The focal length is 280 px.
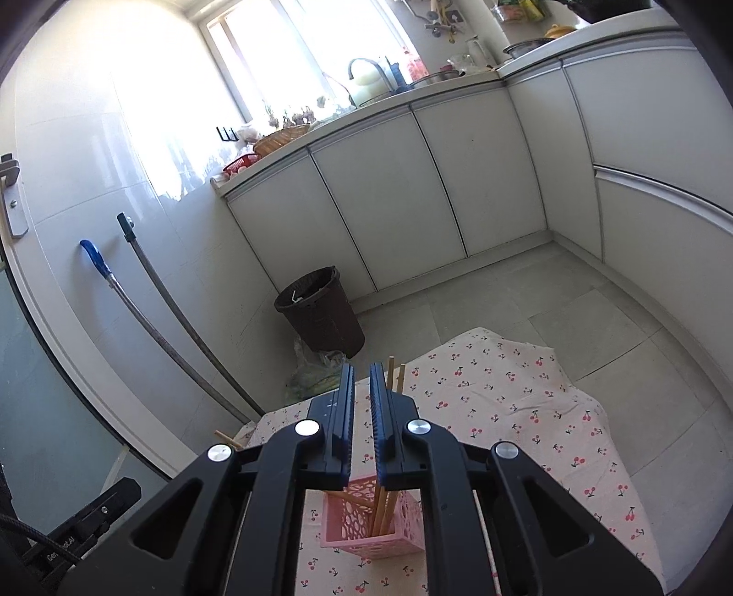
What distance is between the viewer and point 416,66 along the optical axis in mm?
1106

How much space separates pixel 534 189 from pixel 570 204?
8.23 inches

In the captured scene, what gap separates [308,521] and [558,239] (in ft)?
4.217

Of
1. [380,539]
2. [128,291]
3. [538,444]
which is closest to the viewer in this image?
[380,539]

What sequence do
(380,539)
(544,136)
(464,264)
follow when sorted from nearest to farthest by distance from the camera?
(380,539) < (544,136) < (464,264)

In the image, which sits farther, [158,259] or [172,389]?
[158,259]

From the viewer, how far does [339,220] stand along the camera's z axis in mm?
1036

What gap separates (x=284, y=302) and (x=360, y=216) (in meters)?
0.431

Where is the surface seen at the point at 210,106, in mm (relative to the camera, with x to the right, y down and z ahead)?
(-770, -1004, 1025)

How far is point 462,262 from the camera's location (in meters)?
1.109

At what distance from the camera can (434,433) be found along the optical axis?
7.3cm

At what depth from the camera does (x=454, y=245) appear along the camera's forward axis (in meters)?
1.069

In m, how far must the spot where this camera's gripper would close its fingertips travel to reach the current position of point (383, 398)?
0.038

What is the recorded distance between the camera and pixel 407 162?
3.002 feet

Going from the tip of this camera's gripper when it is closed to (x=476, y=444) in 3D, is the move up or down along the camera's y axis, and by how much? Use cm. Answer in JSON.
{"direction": "down", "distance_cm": 13.9}

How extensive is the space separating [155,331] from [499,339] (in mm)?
662

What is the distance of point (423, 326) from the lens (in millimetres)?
1006

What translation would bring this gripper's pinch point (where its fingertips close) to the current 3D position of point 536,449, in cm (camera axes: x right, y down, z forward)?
(20.7, 13.8, 12.6)

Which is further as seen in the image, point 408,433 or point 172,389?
point 172,389

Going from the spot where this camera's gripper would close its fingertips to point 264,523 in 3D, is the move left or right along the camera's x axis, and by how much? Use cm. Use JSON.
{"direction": "left", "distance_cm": 2.0}

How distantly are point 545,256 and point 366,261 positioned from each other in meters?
0.759

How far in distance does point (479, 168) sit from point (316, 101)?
1.003 m

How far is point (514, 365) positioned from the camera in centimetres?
37.0

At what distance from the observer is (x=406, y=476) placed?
0.064 m

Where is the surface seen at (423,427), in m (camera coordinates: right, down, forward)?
(0.018, 0.037, 0.076)

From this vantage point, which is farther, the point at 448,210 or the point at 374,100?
the point at 374,100

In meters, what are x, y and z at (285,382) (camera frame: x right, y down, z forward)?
(-0.282, 0.294, 1.000)
